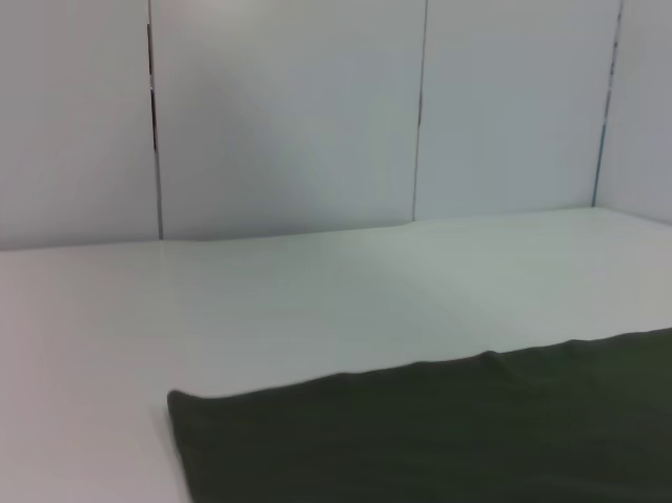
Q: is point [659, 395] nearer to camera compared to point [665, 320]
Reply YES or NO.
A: YES
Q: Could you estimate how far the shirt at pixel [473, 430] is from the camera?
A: About 432 mm
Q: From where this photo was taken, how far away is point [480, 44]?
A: About 938 mm
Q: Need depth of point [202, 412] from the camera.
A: About 438 mm
